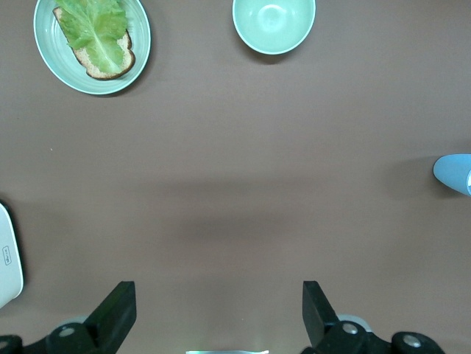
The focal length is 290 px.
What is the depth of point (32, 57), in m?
0.522
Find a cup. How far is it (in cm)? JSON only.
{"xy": [452, 169], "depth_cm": 52.2}
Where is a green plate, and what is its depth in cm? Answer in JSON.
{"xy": [272, 26], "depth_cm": 50.8}
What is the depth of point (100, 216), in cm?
59.3
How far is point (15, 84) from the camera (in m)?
0.532
